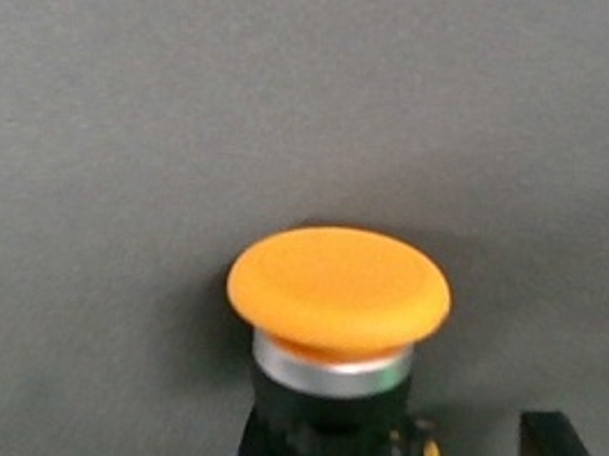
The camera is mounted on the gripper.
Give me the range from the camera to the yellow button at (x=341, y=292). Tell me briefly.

Relative to the camera, the yellow button at (x=341, y=292) sits at a depth of 15 cm.

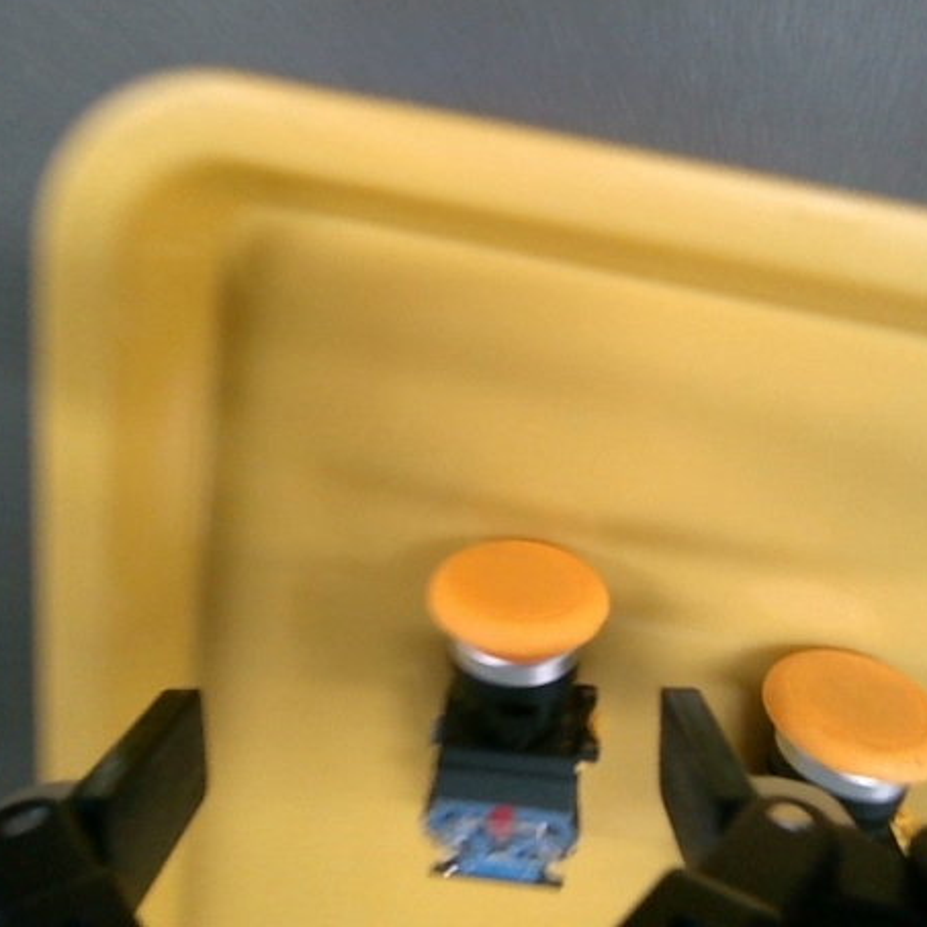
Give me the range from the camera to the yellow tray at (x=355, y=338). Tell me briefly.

Relative to the camera, the yellow tray at (x=355, y=338) sits at a depth of 18 cm.

